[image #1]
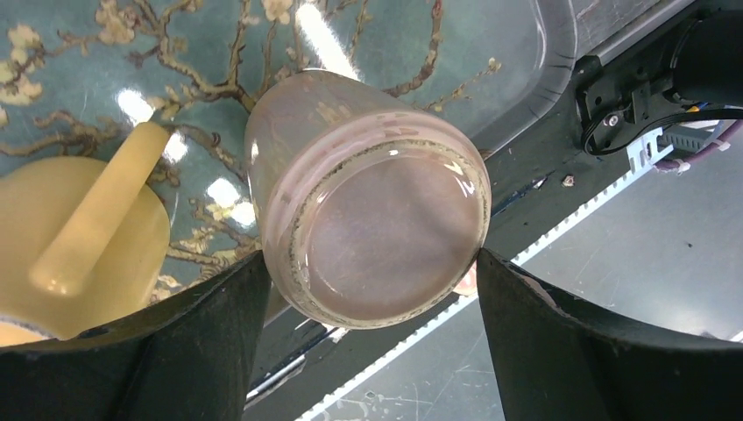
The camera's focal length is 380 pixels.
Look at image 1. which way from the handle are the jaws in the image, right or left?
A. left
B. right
B.
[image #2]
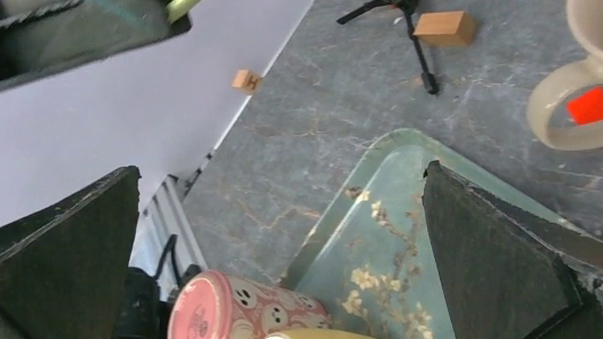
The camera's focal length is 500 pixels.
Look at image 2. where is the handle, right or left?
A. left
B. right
B.
